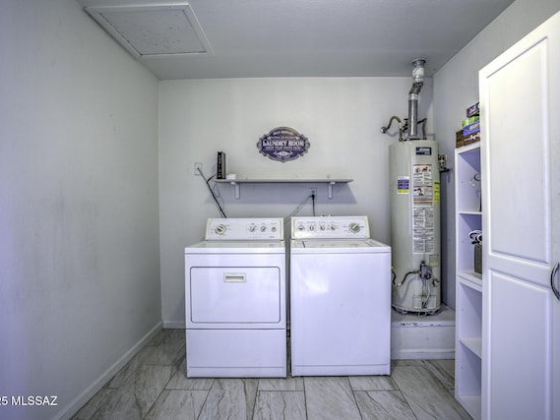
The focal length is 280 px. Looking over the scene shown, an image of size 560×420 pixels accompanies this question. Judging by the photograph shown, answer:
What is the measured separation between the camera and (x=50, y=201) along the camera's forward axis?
1.41 m

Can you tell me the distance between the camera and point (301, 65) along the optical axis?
7.50 feet

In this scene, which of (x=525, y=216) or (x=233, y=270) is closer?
(x=525, y=216)

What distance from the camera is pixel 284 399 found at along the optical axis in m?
1.59

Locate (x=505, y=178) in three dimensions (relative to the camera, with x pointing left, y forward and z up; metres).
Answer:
(-0.93, 1.13, 0.13)

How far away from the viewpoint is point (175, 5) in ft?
5.29

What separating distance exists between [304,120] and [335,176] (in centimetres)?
58

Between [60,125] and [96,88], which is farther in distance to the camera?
[96,88]

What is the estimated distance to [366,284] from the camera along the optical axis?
172 centimetres

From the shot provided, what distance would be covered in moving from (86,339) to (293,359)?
1218mm

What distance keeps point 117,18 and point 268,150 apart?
4.41ft

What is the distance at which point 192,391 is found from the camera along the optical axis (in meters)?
1.68

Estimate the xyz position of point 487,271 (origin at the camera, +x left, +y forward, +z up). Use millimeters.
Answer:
(-947, 1248, -282)

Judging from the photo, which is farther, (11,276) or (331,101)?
(331,101)

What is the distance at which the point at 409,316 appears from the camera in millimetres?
2075

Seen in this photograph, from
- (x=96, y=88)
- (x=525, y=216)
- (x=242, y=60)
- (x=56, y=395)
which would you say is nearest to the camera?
(x=525, y=216)

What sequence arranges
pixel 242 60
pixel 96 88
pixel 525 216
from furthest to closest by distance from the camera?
pixel 242 60 → pixel 96 88 → pixel 525 216

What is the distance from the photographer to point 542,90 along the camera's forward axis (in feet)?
3.15

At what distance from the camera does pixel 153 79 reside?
2463mm

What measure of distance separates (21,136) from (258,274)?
4.38 ft

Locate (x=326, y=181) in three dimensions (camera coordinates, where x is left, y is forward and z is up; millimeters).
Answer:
(-400, 2389, 246)

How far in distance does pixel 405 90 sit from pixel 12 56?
2.64 metres

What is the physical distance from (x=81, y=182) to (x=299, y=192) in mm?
1601
